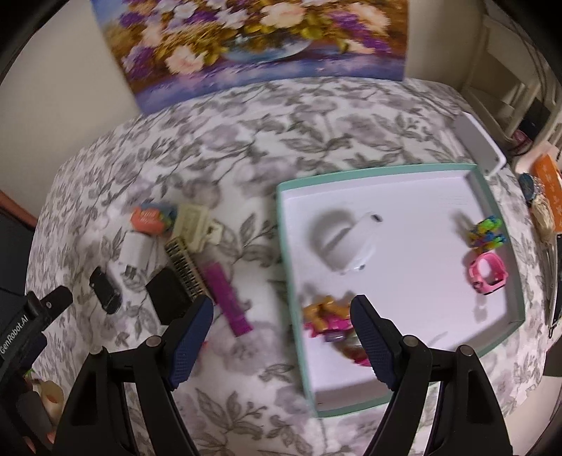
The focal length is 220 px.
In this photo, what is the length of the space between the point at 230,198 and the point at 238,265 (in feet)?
0.275

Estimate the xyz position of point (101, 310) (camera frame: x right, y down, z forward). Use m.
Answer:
(-0.264, 0.103, 0.226)

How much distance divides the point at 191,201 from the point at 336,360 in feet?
0.818

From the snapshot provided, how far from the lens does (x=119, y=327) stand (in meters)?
0.214

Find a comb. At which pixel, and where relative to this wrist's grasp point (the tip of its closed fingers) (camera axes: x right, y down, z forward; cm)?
(184, 268), offset (-9.6, -0.9, 6.9)

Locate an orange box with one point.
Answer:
(548, 185)

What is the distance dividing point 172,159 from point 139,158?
10.8 cm

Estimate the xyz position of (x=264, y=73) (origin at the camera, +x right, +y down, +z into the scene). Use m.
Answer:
(-0.030, -0.324, 0.325)

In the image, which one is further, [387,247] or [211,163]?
[211,163]

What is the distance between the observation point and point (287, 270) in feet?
0.618

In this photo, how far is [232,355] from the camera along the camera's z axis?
193 mm

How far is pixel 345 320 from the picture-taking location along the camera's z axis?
16.6cm

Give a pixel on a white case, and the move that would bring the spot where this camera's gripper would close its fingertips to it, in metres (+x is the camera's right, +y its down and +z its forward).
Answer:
[351,245], offset (0.057, -0.033, 0.040)

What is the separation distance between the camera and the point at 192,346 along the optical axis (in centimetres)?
8.1

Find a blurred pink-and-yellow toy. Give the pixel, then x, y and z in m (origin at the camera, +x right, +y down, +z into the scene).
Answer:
(327,317), at (0.041, 0.065, 0.172)

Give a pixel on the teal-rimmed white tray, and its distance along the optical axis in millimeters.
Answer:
[404,169], 210 millimeters

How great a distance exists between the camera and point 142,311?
0.219m

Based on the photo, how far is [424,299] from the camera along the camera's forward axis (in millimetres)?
181

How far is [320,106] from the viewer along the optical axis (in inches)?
11.47

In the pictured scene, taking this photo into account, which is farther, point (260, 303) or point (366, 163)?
point (366, 163)

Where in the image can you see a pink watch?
(488,273)

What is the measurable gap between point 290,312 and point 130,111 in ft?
1.966

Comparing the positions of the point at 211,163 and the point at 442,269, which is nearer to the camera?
the point at 442,269
